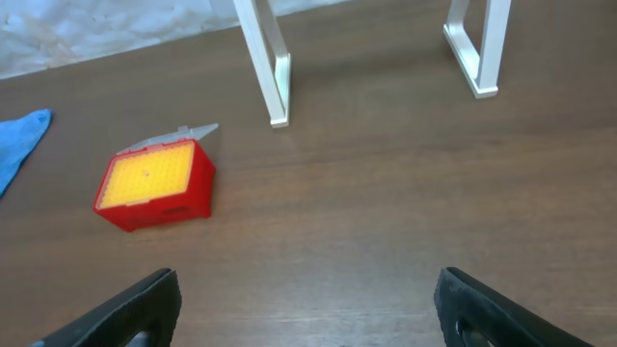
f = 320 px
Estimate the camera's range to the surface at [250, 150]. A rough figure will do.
18 inches.
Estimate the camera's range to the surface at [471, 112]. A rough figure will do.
16 inches.
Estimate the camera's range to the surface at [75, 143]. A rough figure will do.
22 inches.
